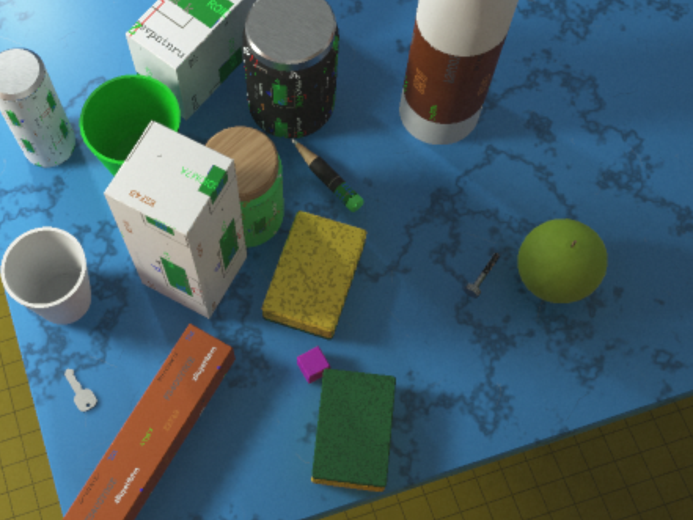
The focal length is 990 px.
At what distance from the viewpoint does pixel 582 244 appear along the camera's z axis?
869mm

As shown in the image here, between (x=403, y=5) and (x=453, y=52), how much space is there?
0.22 m

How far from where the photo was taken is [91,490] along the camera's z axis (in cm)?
80.0

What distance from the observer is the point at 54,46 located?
3.284 ft

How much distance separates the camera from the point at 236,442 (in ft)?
2.82

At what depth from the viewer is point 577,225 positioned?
881 mm

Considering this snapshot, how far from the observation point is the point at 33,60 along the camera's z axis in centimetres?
83.9

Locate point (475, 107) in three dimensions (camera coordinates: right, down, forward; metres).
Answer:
(0.114, -0.137, 0.928)

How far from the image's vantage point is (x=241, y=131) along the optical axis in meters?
0.85

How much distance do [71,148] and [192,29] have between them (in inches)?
6.57

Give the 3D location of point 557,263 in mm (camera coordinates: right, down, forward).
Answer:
(174, 3, 865)

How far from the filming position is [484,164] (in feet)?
3.18

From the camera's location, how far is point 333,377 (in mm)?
853

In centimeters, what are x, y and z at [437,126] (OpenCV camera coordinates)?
(8.2, -12.2, 94.3)

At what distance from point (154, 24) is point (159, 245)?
24.4 cm
